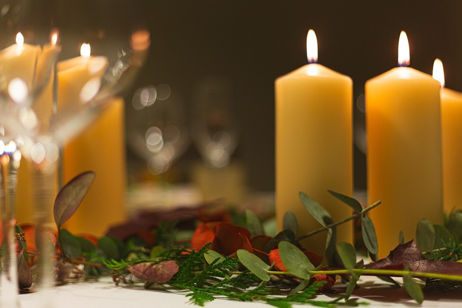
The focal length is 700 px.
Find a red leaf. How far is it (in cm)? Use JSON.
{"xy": [154, 271], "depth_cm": 51.6}
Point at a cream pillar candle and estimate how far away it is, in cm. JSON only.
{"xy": [313, 144], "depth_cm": 55.9}
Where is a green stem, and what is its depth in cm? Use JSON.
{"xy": [339, 222], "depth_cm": 51.4}
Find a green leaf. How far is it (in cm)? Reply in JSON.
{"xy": [71, 197], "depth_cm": 53.0}
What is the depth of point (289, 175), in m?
0.57
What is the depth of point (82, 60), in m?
0.53
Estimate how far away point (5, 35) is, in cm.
48.2
